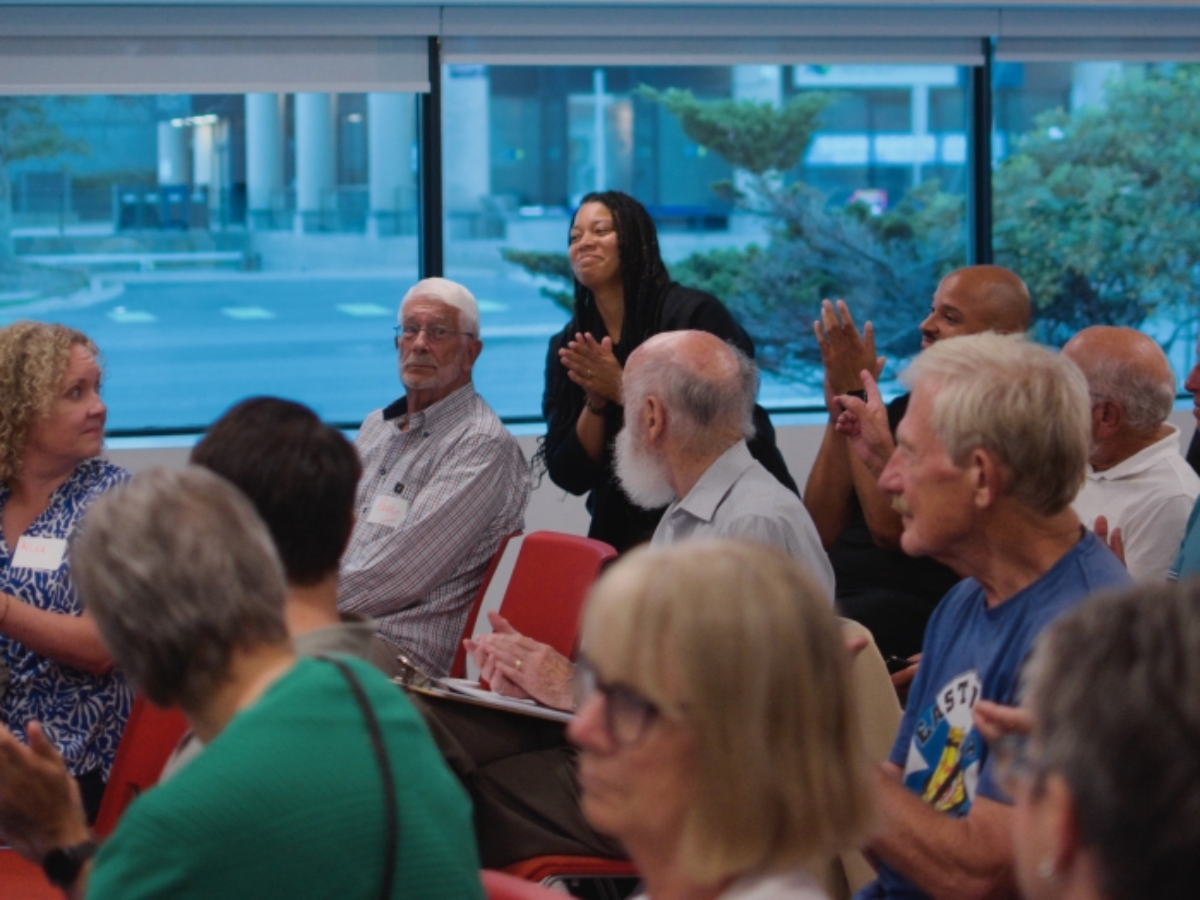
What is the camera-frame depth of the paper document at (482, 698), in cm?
480.9
